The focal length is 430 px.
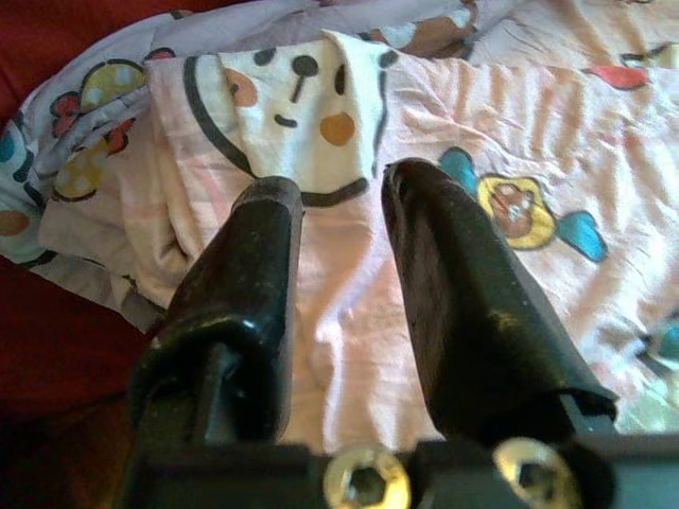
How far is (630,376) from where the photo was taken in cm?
28.0

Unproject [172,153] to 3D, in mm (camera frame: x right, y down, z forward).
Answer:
(-112, -68, 289)

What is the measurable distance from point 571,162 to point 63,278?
0.484 meters

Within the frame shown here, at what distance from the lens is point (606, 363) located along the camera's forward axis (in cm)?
27.5

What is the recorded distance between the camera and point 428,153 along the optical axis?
334 millimetres

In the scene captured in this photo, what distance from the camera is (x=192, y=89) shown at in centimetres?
28.7

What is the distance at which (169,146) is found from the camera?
293mm

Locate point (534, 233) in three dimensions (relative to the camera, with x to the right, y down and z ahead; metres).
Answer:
(0.152, -0.015, 0.322)

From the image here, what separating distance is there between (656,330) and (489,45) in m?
0.321

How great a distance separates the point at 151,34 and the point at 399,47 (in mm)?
229

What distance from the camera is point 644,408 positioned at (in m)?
0.278

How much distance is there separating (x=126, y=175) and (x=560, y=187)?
34.0cm

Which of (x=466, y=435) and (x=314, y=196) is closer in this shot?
(x=466, y=435)

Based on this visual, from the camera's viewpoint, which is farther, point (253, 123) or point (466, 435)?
point (253, 123)

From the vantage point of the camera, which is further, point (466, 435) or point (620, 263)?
point (620, 263)

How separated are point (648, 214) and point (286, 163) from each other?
0.283 meters

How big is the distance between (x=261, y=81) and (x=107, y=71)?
0.569 ft

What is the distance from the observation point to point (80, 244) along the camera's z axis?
0.349 meters

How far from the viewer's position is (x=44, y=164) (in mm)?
376

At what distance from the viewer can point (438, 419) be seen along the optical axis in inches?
3.53

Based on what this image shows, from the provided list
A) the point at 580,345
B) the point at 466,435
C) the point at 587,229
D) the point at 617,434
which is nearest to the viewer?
the point at 617,434

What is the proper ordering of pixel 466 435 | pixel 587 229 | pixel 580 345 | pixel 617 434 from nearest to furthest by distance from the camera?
pixel 617 434
pixel 466 435
pixel 580 345
pixel 587 229

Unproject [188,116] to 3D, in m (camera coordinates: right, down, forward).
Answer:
(-0.100, -0.093, 0.287)
